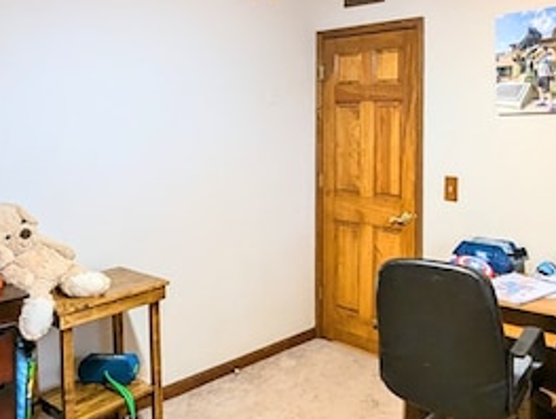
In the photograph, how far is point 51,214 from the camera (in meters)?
2.84

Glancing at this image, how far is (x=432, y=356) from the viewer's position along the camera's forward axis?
80.6 inches

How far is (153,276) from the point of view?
9.99 ft

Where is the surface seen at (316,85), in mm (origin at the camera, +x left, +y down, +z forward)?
(-273, -840, 3800)

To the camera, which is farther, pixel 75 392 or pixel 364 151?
pixel 364 151

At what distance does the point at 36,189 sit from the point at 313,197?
1.76m

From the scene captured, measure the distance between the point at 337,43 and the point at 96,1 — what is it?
1518 millimetres

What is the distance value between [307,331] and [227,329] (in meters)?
0.68

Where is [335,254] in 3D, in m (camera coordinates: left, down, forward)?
(-0.41, 0.28, 3.91)

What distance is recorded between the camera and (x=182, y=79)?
3185mm

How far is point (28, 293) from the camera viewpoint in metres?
2.43

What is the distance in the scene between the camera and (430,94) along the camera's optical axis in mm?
3171

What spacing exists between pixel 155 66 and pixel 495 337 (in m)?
2.13

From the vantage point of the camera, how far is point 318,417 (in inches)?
119

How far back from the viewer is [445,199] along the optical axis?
3196 millimetres

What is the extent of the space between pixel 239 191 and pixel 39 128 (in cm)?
118

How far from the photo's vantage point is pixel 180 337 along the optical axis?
11.1ft

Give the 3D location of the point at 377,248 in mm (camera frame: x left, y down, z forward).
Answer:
(-643, 227, 3629)

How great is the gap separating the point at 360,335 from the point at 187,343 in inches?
43.6

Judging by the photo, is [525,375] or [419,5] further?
[419,5]

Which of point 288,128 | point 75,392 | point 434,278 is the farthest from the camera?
point 288,128

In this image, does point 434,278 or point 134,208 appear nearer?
point 434,278

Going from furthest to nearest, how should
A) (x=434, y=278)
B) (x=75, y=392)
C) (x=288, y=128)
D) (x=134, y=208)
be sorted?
(x=288, y=128) → (x=134, y=208) → (x=75, y=392) → (x=434, y=278)
